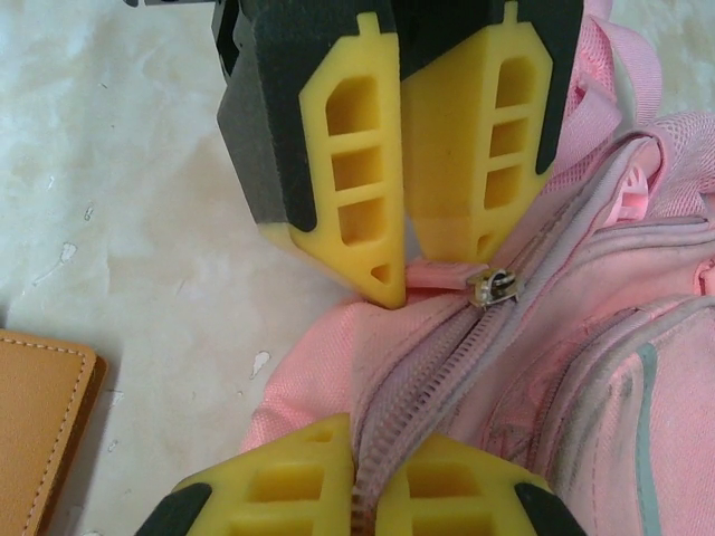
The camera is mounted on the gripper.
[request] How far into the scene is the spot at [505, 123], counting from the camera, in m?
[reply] 0.099m.
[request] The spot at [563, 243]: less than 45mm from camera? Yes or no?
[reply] No.
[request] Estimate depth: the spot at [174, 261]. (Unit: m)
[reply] 0.170m.
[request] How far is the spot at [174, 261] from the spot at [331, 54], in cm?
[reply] 12.2cm.
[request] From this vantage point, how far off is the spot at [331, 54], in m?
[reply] 0.073m.
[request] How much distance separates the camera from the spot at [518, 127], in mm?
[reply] 100mm.
